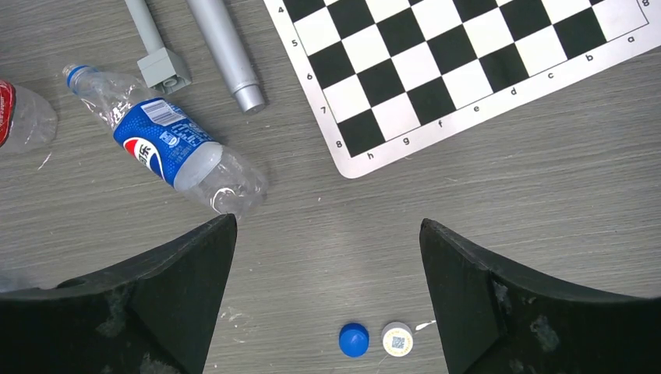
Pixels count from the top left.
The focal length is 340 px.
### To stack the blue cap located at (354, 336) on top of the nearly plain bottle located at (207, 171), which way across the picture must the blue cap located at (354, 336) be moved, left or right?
Left

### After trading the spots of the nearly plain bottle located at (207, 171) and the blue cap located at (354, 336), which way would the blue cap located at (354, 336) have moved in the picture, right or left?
Left

